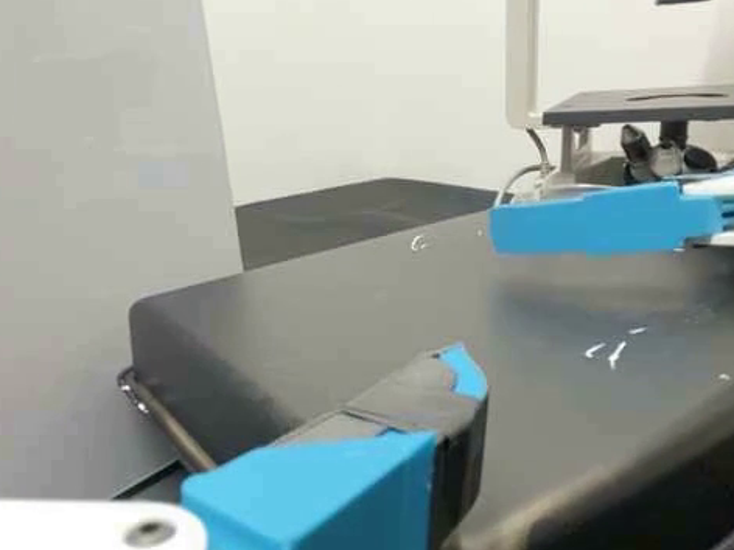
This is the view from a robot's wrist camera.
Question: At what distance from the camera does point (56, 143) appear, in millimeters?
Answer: about 377 mm

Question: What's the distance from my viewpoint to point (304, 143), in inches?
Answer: about 57.3 in

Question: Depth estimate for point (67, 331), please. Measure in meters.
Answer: about 0.393 m

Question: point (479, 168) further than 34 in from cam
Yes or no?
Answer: yes

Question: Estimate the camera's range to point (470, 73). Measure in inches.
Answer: about 53.5 in

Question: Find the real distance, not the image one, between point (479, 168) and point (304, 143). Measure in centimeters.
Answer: about 36.7 cm

